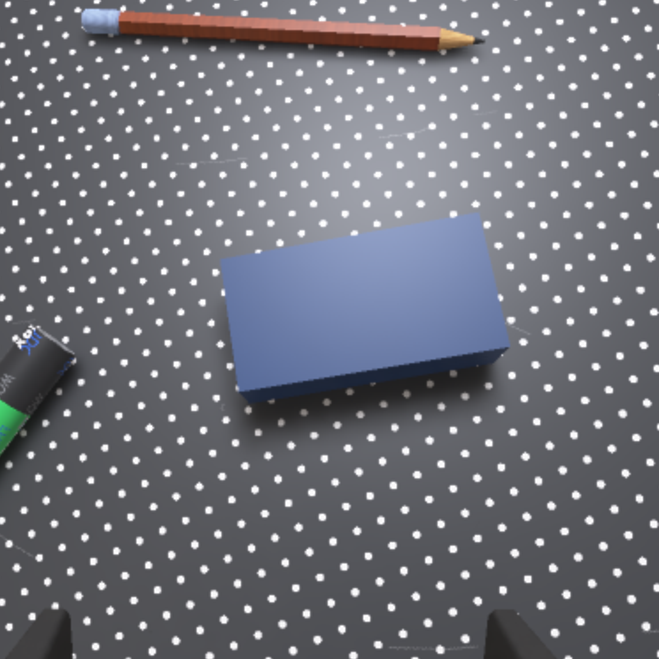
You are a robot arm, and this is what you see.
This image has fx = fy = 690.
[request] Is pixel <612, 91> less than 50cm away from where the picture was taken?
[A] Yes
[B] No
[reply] [A] Yes
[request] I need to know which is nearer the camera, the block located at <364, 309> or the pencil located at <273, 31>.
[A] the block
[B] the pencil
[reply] [A] the block
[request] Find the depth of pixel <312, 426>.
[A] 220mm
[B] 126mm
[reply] [A] 220mm
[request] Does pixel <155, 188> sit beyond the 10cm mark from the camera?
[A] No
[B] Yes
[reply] [B] Yes
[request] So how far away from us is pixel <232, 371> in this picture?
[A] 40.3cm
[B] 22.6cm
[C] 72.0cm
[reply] [B] 22.6cm
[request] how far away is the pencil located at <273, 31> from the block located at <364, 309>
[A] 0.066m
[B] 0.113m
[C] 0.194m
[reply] [B] 0.113m
